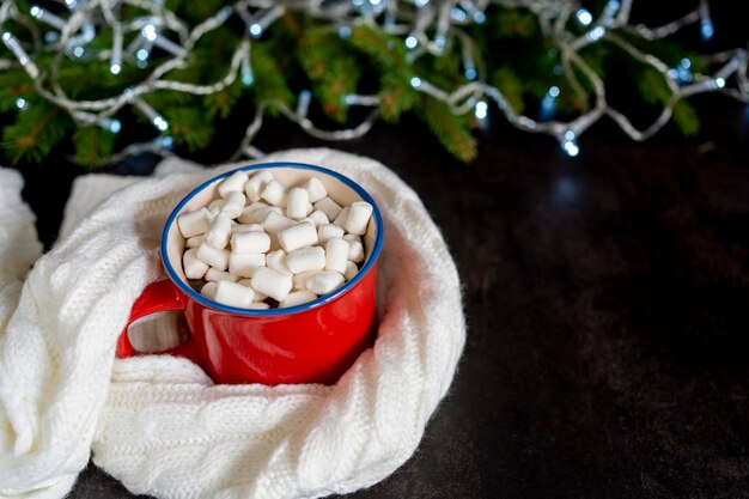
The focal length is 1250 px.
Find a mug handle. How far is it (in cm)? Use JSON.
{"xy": [153, 305], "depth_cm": 53.3}
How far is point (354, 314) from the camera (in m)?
0.534
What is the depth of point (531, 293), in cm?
63.6
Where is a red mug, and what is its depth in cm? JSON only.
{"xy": [269, 330], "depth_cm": 51.4}
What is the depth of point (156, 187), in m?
0.588
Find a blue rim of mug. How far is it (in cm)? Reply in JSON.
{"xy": [288, 309], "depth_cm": 50.1}
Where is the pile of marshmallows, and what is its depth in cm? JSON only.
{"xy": [273, 242], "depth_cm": 53.7}
